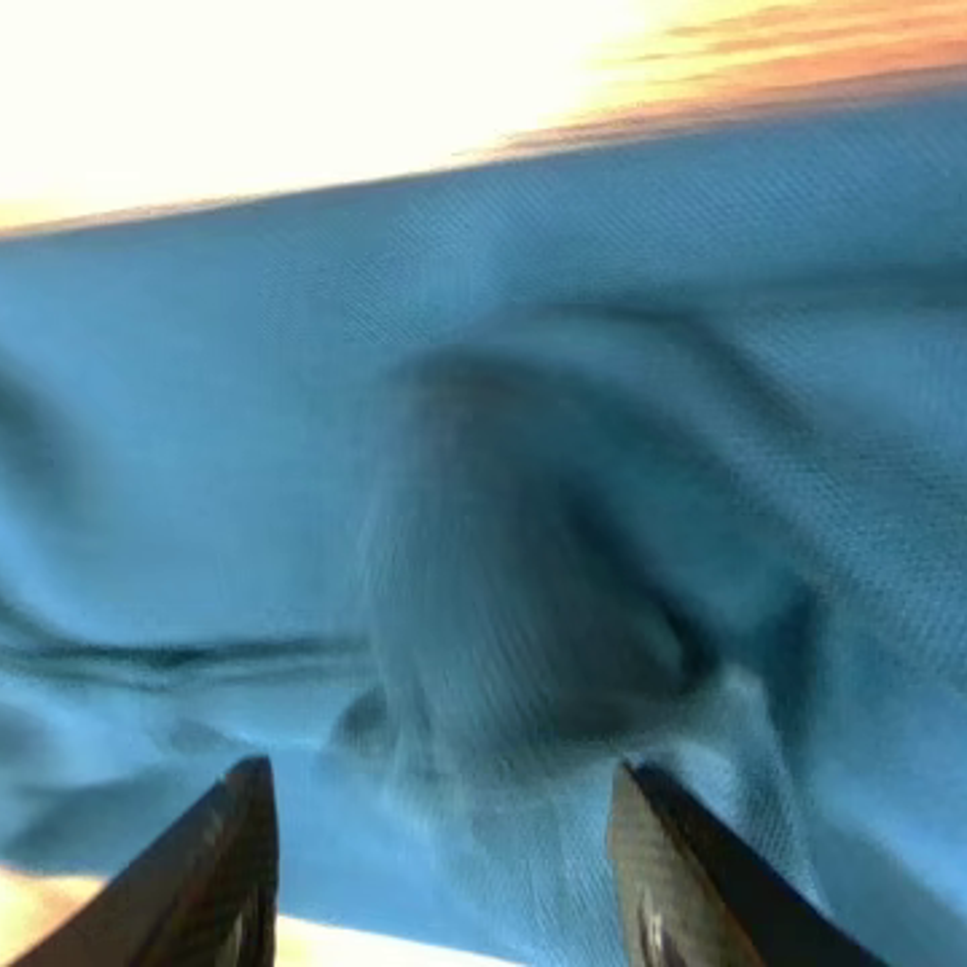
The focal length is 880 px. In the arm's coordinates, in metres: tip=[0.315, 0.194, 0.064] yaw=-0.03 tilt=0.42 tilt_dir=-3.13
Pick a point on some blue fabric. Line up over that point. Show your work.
Blue fabric: at (530, 519)
Going straight down, the gripper lands at: (619, 541)
Offset right in the image: about -0.015 m
Offset up in the image: about 0.003 m
Image right, in the arm's axes = (cos(yaw), sin(yaw)) = (cos(-0.03), sin(-0.03)) = (1.000, -0.030)
Image up, in the arm's axes = (-sin(yaw), cos(yaw)) = (0.030, 1.000)
Move = offset right * image right + offset up * image up = -0.015 * (1.000, -0.030) + 0.003 * (0.030, 1.000) = (-0.015, 0.003) m
Goal = tip + move = (0.315, 0.194) + (-0.015, 0.003) = (0.300, 0.197) m
Distance to move = sqrt((-0.015)^2 + 0.003^2) = 0.015 m
Lined up before the move (within 0.02 m)? 0.015 < 0.02, so yes
